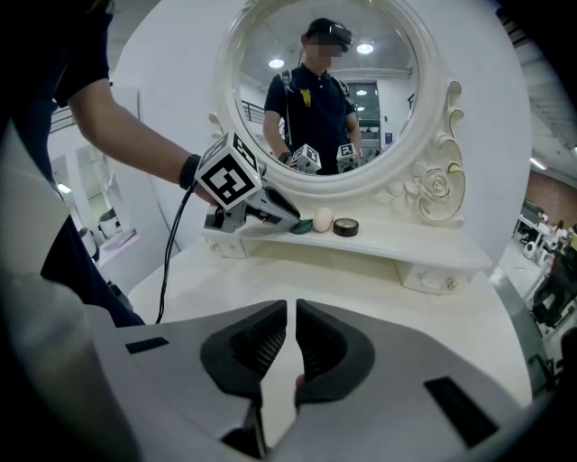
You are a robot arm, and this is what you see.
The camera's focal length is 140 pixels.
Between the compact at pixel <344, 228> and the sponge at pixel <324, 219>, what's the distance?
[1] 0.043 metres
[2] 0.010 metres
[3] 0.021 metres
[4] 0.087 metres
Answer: [1]
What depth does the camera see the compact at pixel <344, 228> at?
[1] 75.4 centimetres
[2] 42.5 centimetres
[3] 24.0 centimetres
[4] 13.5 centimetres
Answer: [3]
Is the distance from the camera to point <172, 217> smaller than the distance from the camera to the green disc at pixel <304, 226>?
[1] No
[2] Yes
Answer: [1]
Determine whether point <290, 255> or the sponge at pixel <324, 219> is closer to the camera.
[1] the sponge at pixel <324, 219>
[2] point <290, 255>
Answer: [1]
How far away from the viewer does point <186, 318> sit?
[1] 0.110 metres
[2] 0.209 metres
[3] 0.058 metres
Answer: [2]
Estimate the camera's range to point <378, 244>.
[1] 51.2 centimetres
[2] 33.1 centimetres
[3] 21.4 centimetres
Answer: [3]
